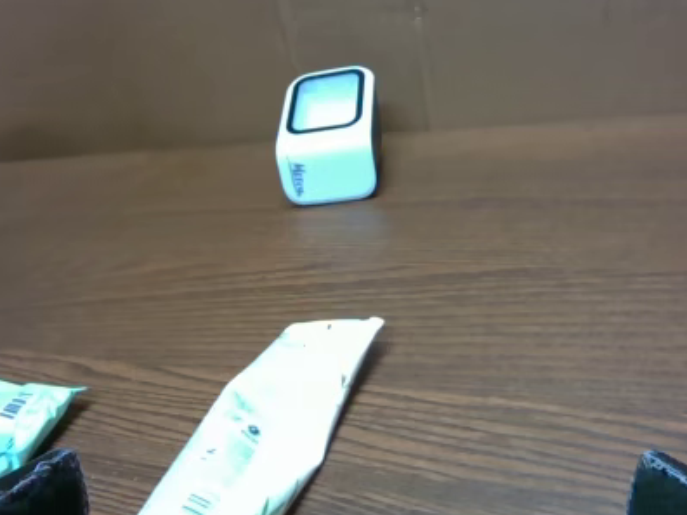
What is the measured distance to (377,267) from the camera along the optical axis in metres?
0.434

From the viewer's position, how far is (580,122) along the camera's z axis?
0.575m

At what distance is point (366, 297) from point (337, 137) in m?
0.170

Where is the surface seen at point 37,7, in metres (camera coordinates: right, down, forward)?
(-0.387, -0.316, 0.723)

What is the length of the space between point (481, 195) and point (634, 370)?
226mm

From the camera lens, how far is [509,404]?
301 millimetres

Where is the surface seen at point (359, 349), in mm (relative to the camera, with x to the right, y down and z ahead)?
(10, 54, 328)

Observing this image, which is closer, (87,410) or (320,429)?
(320,429)

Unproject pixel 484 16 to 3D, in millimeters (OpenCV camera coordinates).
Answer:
(139, -236, 555)

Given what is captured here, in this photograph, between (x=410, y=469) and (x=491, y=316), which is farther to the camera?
(x=491, y=316)

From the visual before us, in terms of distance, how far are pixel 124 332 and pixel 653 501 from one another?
412 millimetres

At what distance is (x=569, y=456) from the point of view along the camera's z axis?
0.268m

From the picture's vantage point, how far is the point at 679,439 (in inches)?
10.33

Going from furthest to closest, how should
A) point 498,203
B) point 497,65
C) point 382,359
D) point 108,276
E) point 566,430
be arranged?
1. point 497,65
2. point 108,276
3. point 498,203
4. point 382,359
5. point 566,430

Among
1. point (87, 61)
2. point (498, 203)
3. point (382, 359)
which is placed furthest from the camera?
point (87, 61)

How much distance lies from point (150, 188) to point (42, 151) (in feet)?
1.043

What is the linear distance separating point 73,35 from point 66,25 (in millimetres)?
14

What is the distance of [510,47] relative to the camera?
1.849 feet

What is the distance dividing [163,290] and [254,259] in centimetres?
7.9

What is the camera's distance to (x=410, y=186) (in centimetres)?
53.3

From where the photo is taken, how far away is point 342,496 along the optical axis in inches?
10.88

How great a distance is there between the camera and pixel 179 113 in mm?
742

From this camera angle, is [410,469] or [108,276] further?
[108,276]
